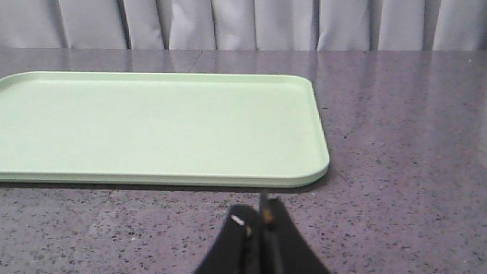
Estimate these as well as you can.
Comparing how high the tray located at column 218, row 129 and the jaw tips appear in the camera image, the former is higher.
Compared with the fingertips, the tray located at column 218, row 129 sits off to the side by 3.5 cm left.
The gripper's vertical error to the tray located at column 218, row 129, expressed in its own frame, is 9.6 cm down.
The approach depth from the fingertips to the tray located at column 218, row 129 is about 30.5 cm.
